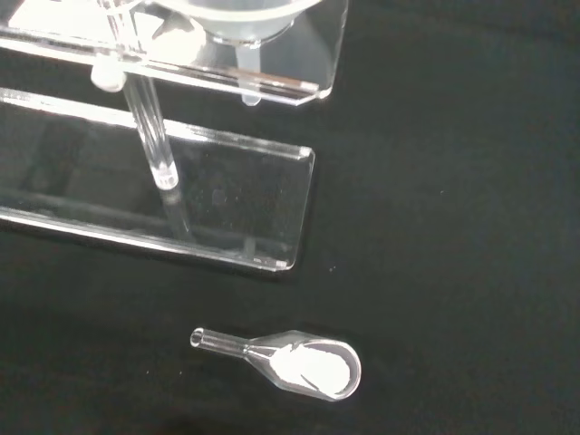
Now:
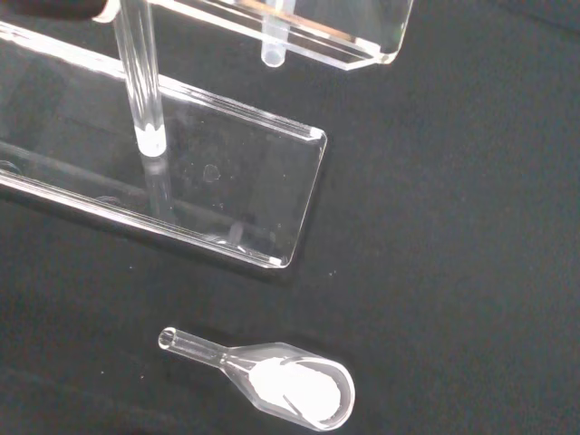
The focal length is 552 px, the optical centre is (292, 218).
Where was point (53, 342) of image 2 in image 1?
[105, 352]
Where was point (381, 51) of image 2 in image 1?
[319, 88]
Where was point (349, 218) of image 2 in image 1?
[341, 220]
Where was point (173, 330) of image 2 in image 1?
[201, 330]
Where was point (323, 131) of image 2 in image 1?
[310, 149]
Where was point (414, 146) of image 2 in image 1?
[392, 151]
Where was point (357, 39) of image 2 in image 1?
[302, 82]
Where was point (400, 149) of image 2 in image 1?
[379, 156]
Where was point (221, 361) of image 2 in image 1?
[244, 351]
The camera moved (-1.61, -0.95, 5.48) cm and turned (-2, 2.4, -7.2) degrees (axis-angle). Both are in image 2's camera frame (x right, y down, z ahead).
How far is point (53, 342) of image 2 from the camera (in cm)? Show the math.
Match in image 1: (105, 352)
Lens distortion: small
Corrected for the turn = (105, 352) rotated by (2, -2.4, 7.2) degrees = (66, 308)
Shift in y = 308 - 342 = -34 px
Pixels from centre = 308 - 218 = 90 px
Depth = (focal length * move down - pixels from centre * move ahead) / shift = (552 * (-0.95) - 90 * 5.48) / (-34) = (-524.4 - 493.2) / (-34) = -1017.6 / (-34) = 29.9 cm
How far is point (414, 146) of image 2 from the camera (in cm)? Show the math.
Match in image 1: (392, 151)
Lens distortion: small
Corrected for the turn = (392, 151) rotated by (2, -2.4, 7.2) degrees = (378, 144)
Shift in x = 378 - 414 = -36 px
Pixels from centre = 378 - 292 = 86 px
Depth = (focal length * move right - pixels from centre * move ahead) / shift = (552 * (-1.61) - 86 * 5.48) / (-36) = (-888.72 - 471.28) / (-36) = -1360 / (-36) = 37.8 cm
